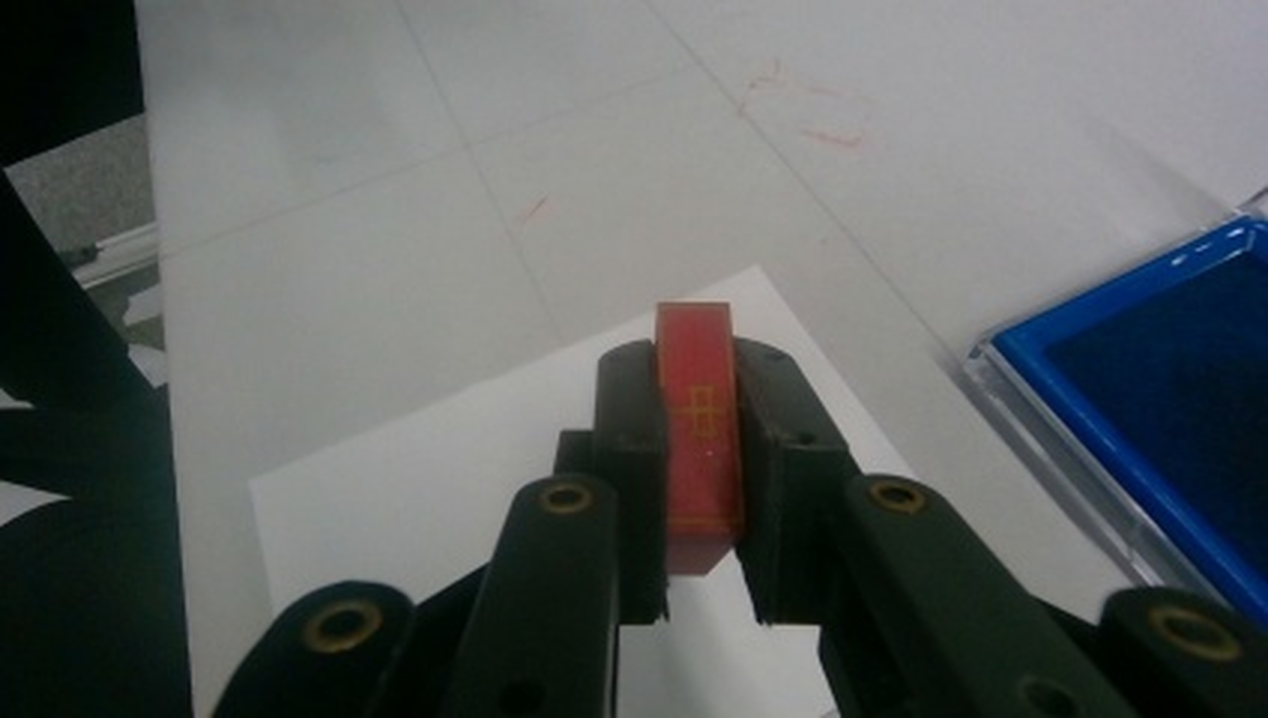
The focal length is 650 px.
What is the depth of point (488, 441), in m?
0.17
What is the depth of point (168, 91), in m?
0.26
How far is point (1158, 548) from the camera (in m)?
0.13
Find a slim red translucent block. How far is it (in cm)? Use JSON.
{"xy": [692, 324], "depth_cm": 9.9}
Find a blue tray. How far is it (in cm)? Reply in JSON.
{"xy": [1143, 357], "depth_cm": 15.2}
